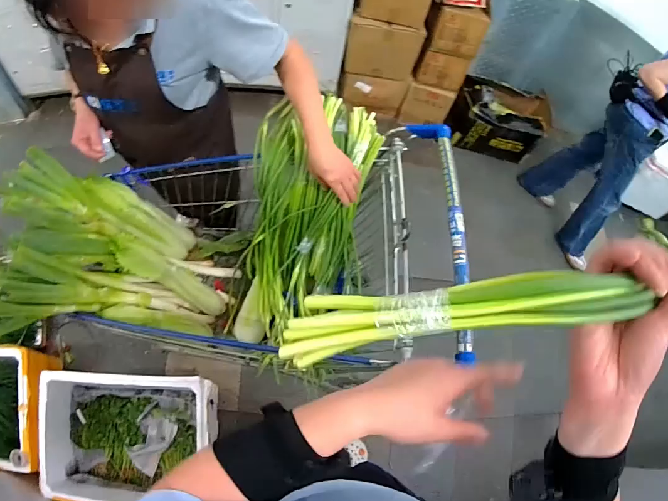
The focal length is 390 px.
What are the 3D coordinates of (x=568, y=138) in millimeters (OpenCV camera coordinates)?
(1687, -821, 2318)

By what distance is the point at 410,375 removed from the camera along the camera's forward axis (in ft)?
1.142

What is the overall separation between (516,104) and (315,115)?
2.035 meters

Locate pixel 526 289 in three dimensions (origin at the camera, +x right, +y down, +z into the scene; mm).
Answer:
(114, 20, 208)

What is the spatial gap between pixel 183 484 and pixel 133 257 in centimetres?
61.8

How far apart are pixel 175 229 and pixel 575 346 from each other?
959 mm

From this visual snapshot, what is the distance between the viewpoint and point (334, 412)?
0.339 m

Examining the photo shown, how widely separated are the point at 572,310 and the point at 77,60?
32.51 inches

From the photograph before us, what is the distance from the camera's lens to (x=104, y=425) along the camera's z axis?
1.121 m

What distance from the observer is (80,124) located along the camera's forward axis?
624 millimetres

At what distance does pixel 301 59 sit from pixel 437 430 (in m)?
0.676

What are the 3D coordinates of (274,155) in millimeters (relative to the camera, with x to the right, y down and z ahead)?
(-123, -205, 804)

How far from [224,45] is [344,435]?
61.9cm

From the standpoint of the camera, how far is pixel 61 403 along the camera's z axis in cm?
100.9

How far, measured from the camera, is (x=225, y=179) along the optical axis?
89.9 cm

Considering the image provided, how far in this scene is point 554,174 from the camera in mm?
2022

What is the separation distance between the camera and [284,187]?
0.822 m

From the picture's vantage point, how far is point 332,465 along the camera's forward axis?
36.1cm
